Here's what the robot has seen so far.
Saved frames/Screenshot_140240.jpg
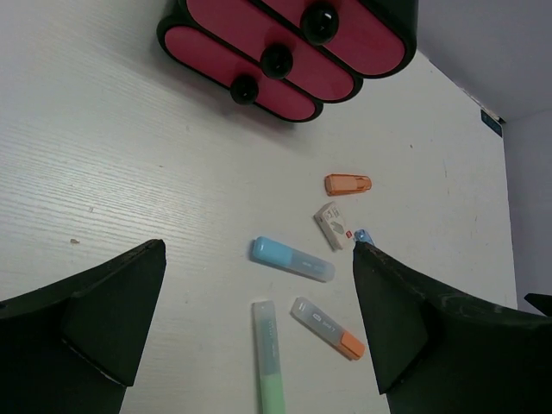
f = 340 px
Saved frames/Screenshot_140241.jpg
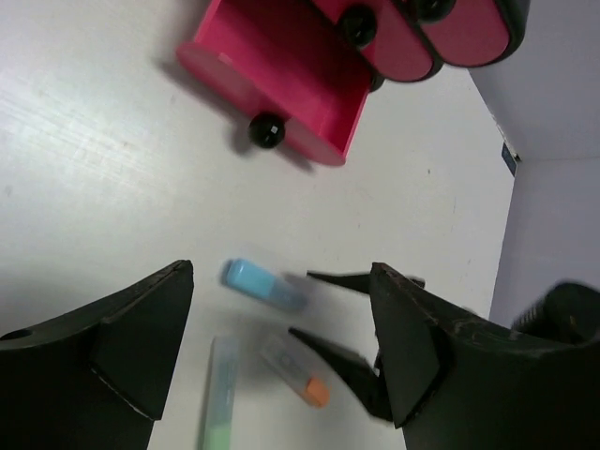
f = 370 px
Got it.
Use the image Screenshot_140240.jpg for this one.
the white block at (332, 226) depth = 16.8 inches.
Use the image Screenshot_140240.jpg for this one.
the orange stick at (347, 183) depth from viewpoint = 18.1 inches.
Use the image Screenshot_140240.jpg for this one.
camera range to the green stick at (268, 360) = 13.5 inches.
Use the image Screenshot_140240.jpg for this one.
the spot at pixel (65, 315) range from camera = 3.1 inches.
